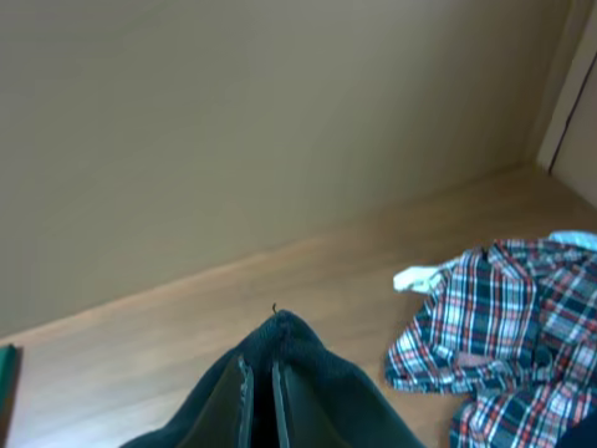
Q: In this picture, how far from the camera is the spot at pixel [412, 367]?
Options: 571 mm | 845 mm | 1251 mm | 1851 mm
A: 571 mm
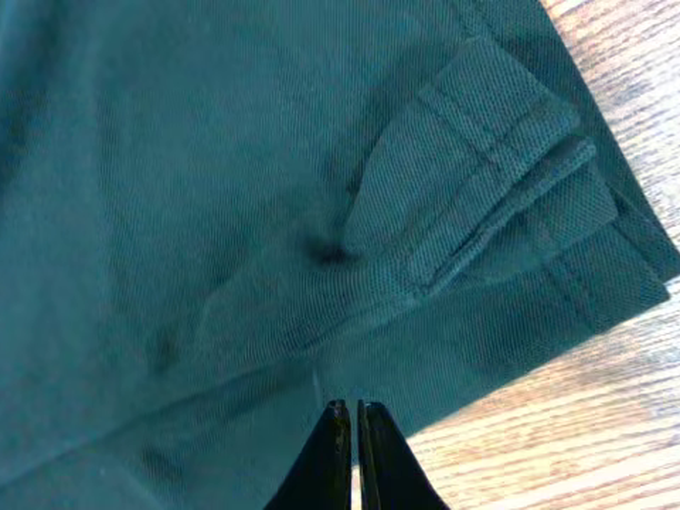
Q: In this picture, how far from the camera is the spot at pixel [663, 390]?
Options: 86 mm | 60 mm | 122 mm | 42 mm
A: 122 mm
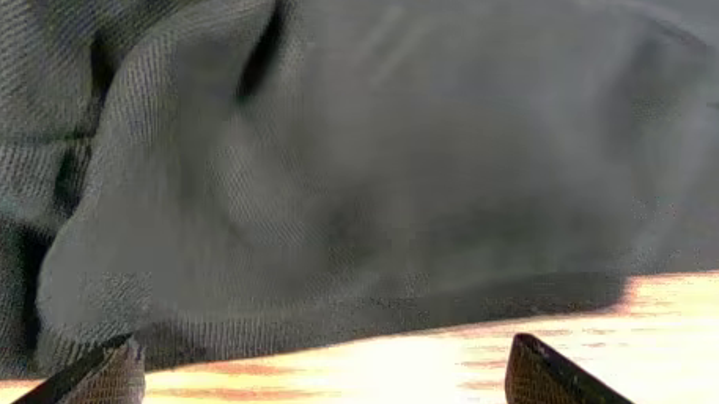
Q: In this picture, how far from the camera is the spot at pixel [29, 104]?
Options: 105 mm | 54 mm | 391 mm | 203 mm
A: 105 mm
